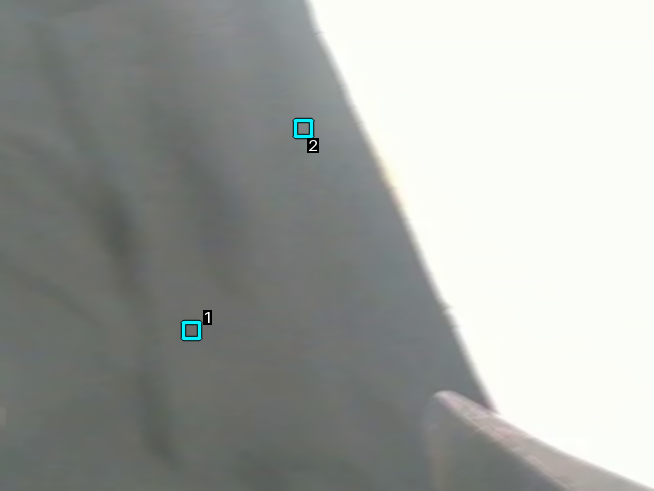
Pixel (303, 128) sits 33.5 centimeters from the camera.
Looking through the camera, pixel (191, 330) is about 29.6 centimeters away.
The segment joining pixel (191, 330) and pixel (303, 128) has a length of 10.4 centimeters.
